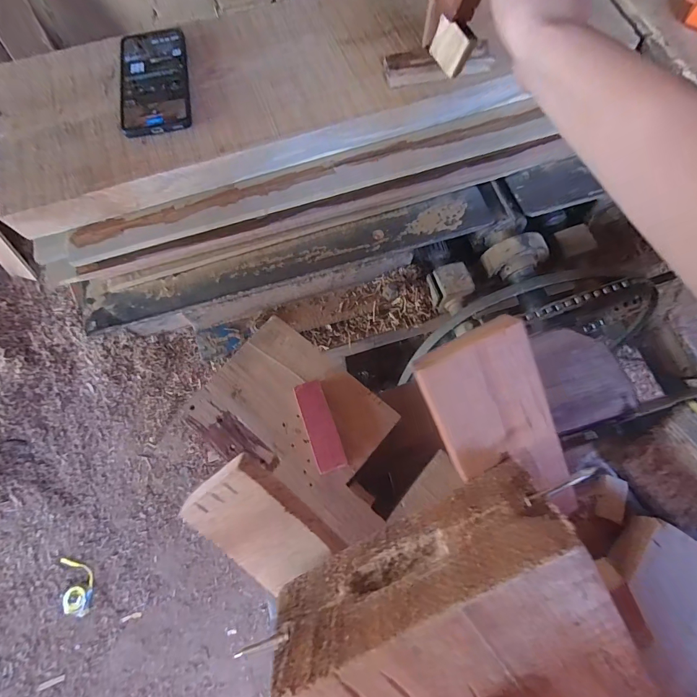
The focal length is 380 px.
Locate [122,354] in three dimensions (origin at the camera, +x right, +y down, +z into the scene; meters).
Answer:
(-0.781, 0.023, 1.319)

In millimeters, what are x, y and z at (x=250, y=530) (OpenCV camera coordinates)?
(-37, 69, 145)

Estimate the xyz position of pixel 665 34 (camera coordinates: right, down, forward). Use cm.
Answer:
(39.0, -38.6, 46.9)

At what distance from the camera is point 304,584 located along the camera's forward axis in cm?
13.9

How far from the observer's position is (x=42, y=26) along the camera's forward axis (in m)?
1.306

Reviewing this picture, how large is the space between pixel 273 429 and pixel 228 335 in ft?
0.885

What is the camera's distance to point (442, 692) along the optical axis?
0.116m

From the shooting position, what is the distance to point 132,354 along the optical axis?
1.323 metres

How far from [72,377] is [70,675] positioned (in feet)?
2.841

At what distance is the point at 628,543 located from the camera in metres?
0.286

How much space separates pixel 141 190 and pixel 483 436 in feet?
1.532

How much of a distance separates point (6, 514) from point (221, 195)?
4.436 feet

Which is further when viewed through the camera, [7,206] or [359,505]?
[7,206]

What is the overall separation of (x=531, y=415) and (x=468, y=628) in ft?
0.224

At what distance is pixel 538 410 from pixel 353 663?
9.7cm

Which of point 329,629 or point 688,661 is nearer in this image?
point 329,629

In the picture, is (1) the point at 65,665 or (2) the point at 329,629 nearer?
(2) the point at 329,629

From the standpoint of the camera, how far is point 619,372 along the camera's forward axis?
0.350 metres

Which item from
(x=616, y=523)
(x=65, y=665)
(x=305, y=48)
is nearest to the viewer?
(x=616, y=523)

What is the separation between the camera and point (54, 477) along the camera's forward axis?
1216 mm

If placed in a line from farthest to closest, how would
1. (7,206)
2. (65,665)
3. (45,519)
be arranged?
1. (45,519)
2. (65,665)
3. (7,206)

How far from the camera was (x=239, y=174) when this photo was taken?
0.451 meters

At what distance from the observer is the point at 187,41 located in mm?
510
